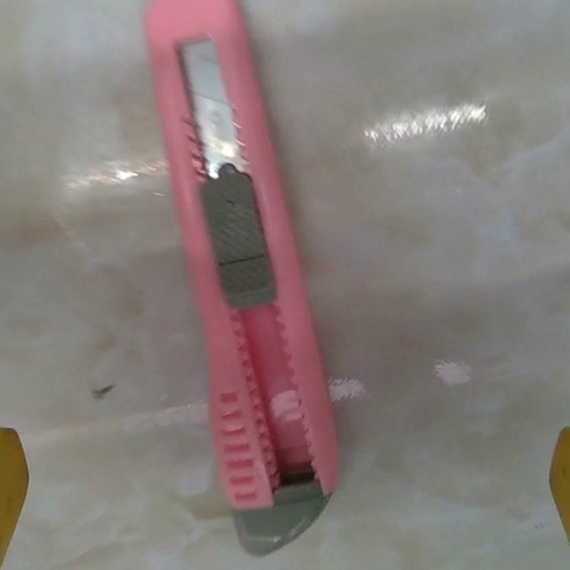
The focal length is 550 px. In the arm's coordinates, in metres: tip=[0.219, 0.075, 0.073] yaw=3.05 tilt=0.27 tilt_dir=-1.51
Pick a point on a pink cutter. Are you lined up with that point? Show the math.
Pink cutter: pixel (272, 417)
Where the gripper would land: (295, 344)
Gap right in the picture ≈ -0.007 m
Gap up in the picture ≈ -0.024 m
Picture right, in the arm's axes = (cos(yaw), sin(yaw)) = (cos(3.05), sin(3.05)) = (-0.996, 0.091)
Picture up, in the arm's axes = (-sin(yaw), cos(yaw)) = (-0.091, -0.996)
Move = gap right * picture right + gap up * picture up = -0.007 * (-0.996, 0.091) + (-0.024) * (-0.091, -0.996) = (0.009, 0.023) m
Goal = tip + move = (0.219, 0.075) + (0.009, 0.023) = (0.228, 0.098) m
Distance to move = sqrt(0.009^2 + 0.023^2) = 0.025 m
Lined up (within 0.02 m)? 0.025 >= 0.02, so no
